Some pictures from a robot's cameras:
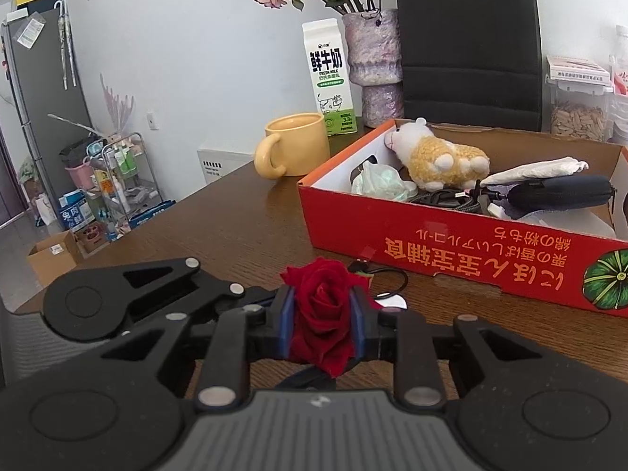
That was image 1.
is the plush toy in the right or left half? right
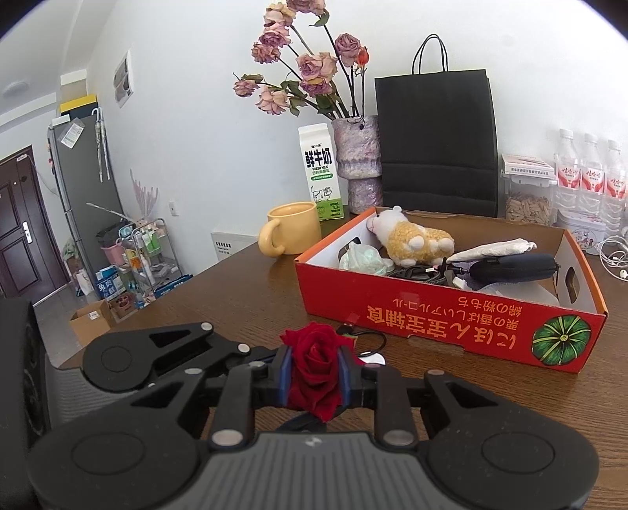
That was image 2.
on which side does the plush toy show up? right
